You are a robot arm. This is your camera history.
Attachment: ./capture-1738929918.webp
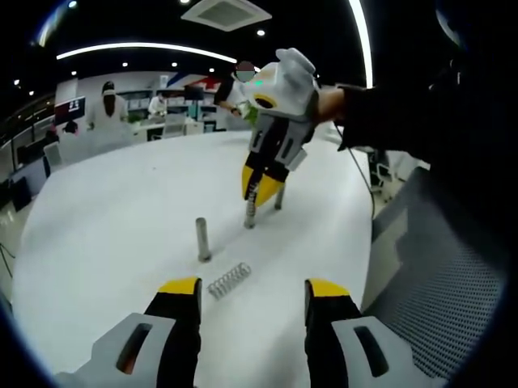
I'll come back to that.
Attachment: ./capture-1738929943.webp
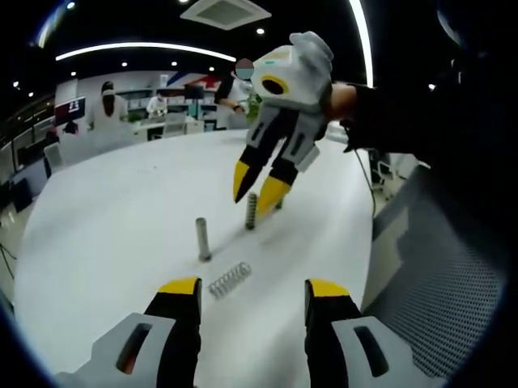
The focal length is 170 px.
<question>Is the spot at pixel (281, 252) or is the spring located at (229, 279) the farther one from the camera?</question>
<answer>Farther: the spot at pixel (281, 252)</answer>
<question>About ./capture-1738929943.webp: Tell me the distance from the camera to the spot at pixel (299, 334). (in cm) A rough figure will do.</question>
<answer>About 12 cm from the camera.</answer>
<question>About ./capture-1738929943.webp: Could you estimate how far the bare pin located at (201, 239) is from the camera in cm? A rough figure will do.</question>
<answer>That's 18 cm.</answer>
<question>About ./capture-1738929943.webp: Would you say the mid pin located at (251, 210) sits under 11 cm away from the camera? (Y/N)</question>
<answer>N</answer>
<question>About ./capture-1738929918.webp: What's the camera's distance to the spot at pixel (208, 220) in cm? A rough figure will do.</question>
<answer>The spot at pixel (208, 220) sits about 27 cm away.</answer>
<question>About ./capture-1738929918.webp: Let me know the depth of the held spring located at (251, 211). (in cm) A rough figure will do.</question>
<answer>Its depth is about 26 cm.</answer>
